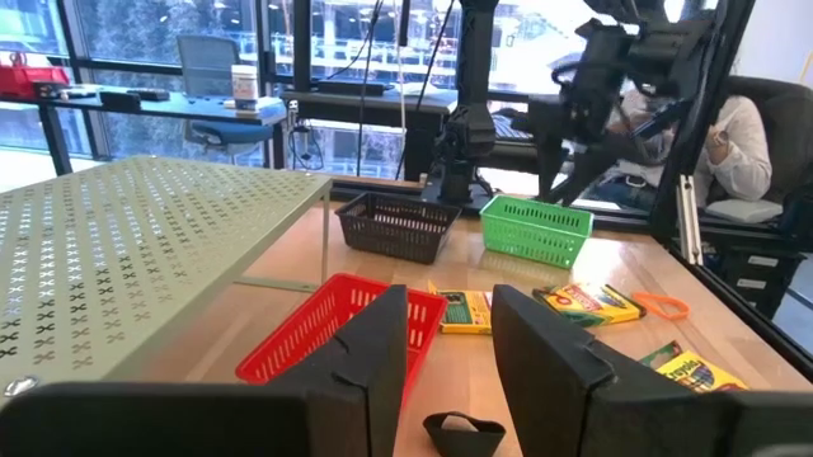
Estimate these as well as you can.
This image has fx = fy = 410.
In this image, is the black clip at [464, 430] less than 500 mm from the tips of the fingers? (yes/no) yes
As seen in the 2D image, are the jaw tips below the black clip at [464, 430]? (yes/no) no
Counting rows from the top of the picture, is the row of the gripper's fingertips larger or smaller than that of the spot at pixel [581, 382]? smaller
